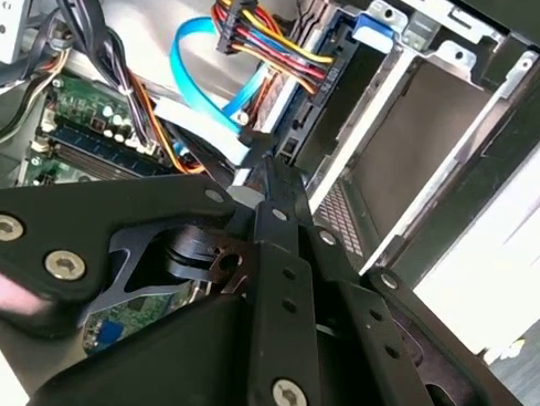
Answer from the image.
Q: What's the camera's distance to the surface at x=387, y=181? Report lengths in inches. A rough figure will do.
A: About 12 in.
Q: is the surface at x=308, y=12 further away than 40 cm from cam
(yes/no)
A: No.
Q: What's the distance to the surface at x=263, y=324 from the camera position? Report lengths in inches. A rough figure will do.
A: Roughly 3 in.
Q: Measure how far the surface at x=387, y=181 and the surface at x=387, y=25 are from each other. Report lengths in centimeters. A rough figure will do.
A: Best guess: 13 cm.
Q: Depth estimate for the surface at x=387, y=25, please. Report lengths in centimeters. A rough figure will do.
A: The surface at x=387, y=25 sits about 19 cm away.
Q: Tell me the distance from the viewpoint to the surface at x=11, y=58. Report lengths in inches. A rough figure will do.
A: 7 in from the camera.
